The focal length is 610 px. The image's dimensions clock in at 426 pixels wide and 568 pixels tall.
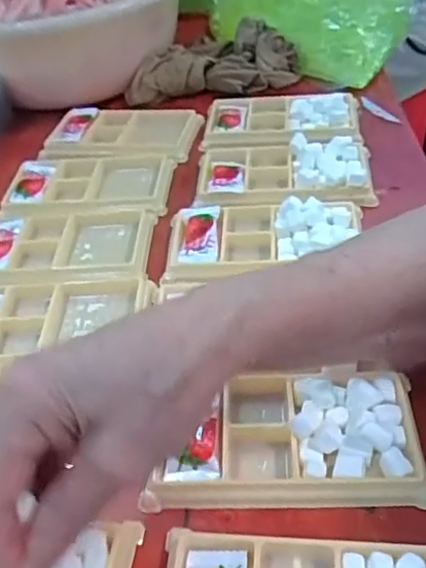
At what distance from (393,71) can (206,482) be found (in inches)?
37.88

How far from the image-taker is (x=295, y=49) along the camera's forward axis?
0.633 meters

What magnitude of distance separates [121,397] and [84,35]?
1.445 feet

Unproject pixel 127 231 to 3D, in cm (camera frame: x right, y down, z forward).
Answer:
(-6.6, -4.0, 46.6)

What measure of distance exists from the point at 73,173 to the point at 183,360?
0.349 metres

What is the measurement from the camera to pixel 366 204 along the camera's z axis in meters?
0.467

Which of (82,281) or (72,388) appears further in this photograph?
(82,281)

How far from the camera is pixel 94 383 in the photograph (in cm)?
20.3

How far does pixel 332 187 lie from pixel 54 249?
21.1cm

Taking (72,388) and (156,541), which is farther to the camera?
(156,541)

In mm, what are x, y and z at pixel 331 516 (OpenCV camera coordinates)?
(55, 107, 272)

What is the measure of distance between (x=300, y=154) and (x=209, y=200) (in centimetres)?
8.5

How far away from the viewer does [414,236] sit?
0.279m

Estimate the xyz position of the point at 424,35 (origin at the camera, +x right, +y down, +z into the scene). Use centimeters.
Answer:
(33.6, -39.1, 102.7)

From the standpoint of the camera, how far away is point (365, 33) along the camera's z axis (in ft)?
2.050

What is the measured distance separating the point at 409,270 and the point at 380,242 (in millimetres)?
20

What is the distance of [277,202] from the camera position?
1.524 feet

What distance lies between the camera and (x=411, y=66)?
1.077m

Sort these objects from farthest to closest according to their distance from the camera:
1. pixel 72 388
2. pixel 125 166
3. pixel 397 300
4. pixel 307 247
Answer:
pixel 125 166 → pixel 307 247 → pixel 397 300 → pixel 72 388

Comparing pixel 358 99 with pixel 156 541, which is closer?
pixel 156 541

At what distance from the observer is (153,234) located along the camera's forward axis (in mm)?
471

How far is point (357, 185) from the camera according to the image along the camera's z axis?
1.520 feet

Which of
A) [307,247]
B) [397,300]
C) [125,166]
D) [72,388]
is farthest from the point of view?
[125,166]
